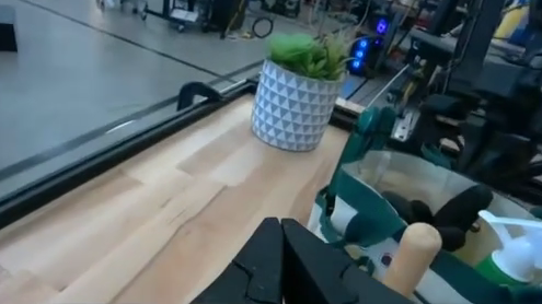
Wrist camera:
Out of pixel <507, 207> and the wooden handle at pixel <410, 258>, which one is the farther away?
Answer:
Pixel <507, 207>
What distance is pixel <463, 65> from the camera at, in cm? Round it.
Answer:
61 cm
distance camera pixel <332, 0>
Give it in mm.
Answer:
4720 mm
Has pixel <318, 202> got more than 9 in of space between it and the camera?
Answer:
Yes
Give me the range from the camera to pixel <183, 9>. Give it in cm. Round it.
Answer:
420 cm
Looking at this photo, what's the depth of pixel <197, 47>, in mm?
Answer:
3713 mm
